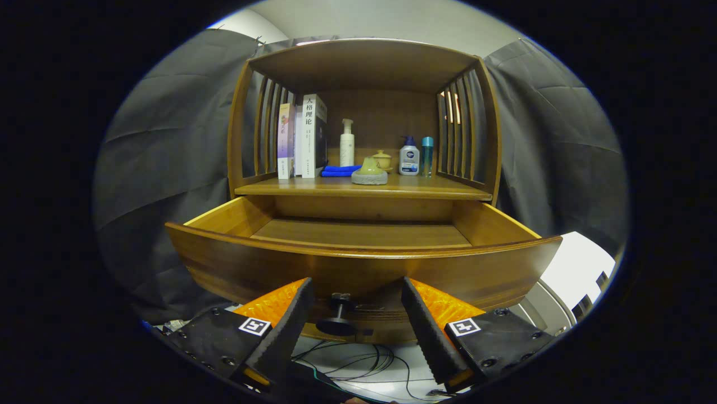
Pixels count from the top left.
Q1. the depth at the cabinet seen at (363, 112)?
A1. 586 mm

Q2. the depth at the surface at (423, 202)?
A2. 443 mm

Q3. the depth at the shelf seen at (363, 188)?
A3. 327 mm

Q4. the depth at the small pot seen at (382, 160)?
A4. 540 mm

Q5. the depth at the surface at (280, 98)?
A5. 453 mm

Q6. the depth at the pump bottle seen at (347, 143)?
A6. 523 mm

